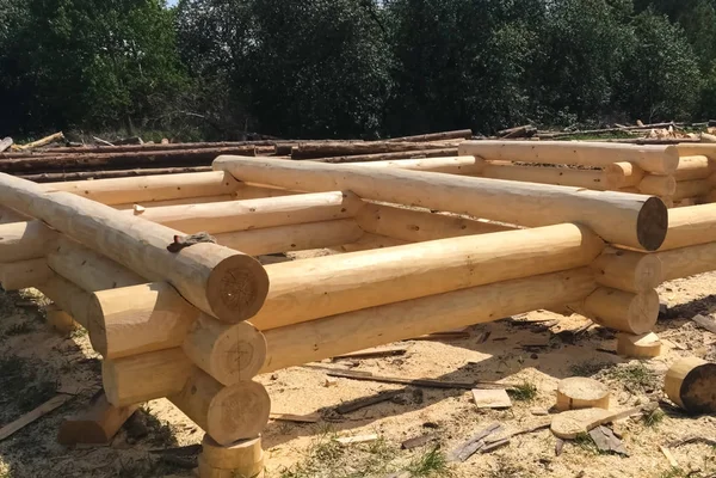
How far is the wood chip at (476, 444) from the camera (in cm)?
410.5
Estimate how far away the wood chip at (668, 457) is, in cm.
394.3
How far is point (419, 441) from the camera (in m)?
4.184
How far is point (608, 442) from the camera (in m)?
4.105
